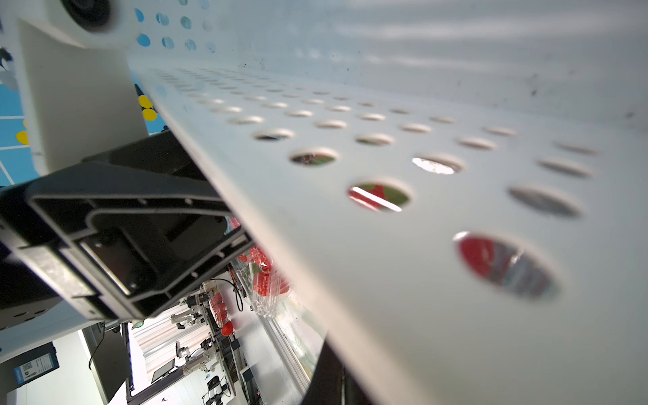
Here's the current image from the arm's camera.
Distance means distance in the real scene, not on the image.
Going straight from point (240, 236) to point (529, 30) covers five inches.
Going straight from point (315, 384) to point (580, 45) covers four inches.
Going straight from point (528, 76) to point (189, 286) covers six inches.
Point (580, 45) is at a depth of two inches.
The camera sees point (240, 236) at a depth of four inches.
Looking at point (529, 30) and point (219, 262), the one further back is point (219, 262).
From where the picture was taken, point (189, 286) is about four inches away.
